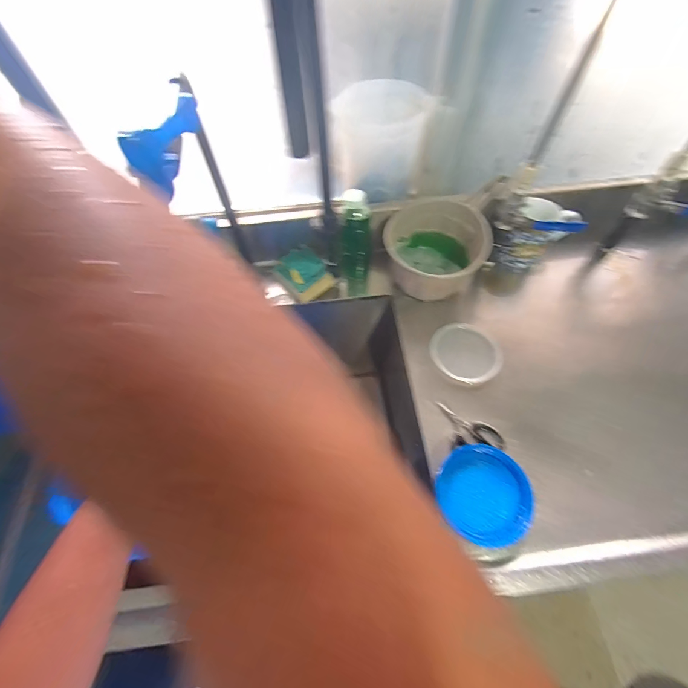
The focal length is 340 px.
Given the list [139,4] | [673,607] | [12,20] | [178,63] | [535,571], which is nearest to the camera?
[535,571]

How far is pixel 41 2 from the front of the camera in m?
0.505

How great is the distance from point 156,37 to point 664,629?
6.655 ft

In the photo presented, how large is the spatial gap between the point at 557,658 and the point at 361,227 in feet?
4.458

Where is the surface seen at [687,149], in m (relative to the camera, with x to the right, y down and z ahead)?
(0.521, -0.296, 0.521)

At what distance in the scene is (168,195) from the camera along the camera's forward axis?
285 millimetres

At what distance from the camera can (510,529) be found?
43.8 cm

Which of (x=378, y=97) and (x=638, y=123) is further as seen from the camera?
(x=638, y=123)

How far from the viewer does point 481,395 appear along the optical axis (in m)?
0.552

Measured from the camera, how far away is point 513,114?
2.059 ft

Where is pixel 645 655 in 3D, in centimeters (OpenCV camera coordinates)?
(92.2, 95.1, 105.0)

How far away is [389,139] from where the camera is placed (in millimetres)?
567

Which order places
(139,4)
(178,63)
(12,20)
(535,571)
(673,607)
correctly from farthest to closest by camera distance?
(673,607) → (178,63) → (139,4) → (12,20) → (535,571)

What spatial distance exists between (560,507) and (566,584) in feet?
0.286

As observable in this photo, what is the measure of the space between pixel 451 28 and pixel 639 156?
1.716ft

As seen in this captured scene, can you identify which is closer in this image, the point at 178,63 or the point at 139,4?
the point at 139,4

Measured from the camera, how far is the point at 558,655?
3.371 feet

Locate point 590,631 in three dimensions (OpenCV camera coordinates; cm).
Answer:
(72.8, 84.9, 101.5)

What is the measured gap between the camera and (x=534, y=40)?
543mm

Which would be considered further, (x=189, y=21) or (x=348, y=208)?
(x=189, y=21)

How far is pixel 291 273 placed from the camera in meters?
0.621

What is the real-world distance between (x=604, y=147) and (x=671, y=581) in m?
1.259

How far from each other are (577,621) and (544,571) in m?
0.944
